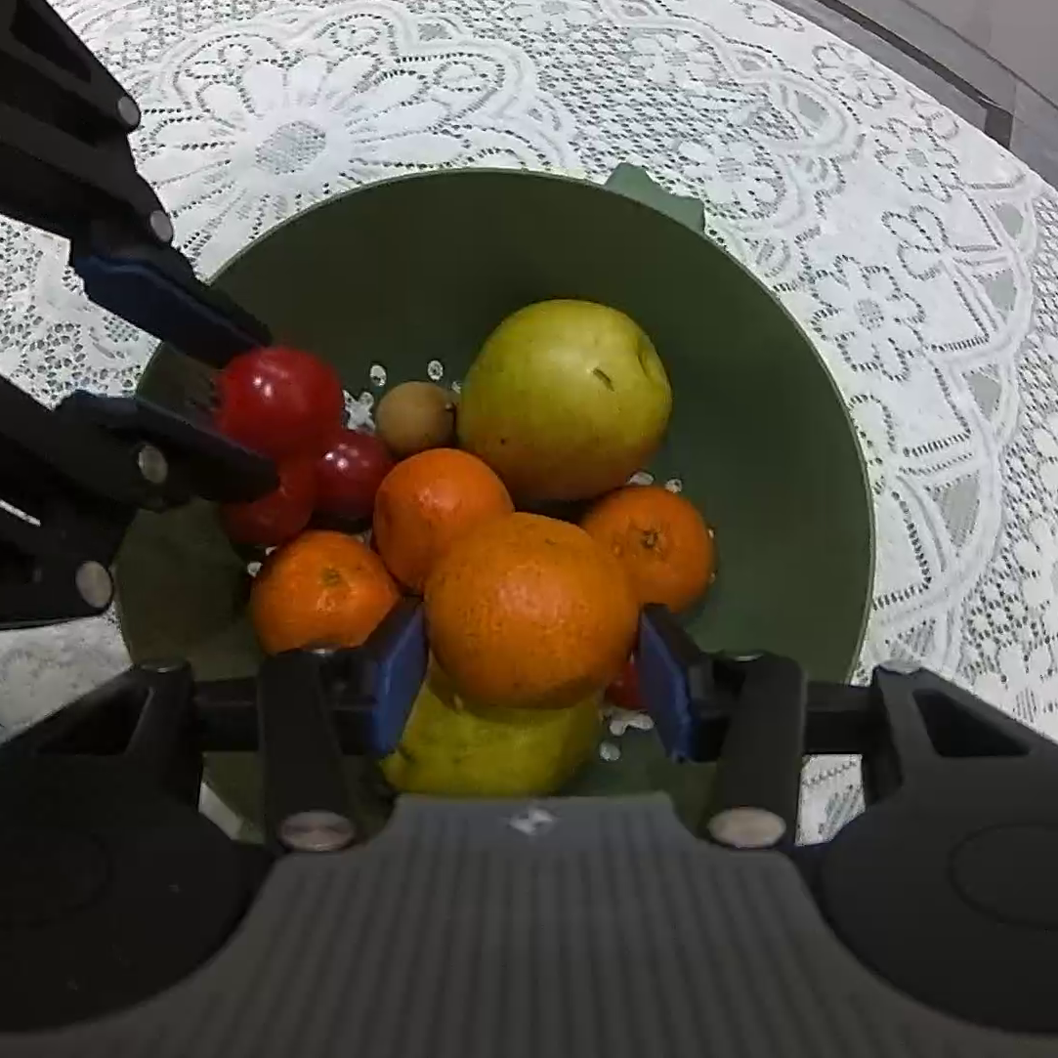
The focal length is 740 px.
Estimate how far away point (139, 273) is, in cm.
12.8
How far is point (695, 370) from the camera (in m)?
0.231
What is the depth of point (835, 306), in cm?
31.3
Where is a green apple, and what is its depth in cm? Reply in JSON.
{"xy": [569, 399], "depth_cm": 20.8}
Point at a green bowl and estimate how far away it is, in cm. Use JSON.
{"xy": [400, 275], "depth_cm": 22.9}
